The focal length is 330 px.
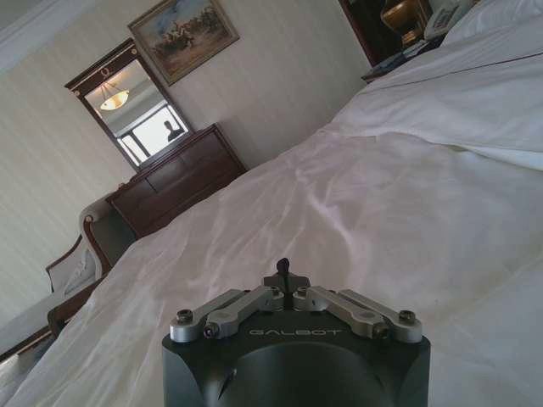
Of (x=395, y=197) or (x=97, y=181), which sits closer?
(x=395, y=197)

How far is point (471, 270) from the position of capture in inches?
12.41

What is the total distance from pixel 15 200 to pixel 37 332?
132.1 centimetres

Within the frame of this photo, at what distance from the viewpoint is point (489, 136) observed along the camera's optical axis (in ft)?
1.516

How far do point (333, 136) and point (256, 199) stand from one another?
39.7 centimetres

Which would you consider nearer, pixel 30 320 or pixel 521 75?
pixel 521 75

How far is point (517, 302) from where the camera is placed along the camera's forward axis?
255 millimetres

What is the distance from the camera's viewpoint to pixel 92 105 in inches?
120.58

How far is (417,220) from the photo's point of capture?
42.6 cm

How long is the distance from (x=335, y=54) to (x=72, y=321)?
3095 mm

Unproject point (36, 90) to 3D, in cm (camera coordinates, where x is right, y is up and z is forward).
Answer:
(-211.8, 106.6, 301.8)

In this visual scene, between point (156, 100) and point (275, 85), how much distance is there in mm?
1137

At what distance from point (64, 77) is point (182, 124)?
1.133m

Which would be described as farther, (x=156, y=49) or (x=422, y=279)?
(x=156, y=49)

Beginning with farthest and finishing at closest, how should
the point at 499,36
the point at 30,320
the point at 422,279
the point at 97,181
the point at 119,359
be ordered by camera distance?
the point at 97,181
the point at 30,320
the point at 499,36
the point at 119,359
the point at 422,279

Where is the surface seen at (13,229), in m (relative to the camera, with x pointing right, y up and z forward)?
(-2.564, -0.232, 3.326)

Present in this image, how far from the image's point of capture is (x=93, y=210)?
2679 mm

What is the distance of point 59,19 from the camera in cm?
286.7

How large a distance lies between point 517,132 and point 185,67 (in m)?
3.117

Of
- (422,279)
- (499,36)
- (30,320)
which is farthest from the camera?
(30,320)

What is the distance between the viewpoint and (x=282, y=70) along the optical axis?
3.178m

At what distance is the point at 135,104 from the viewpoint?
10.198ft

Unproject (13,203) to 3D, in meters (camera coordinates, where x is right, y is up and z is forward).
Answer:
(-2.513, 0.033, 3.260)
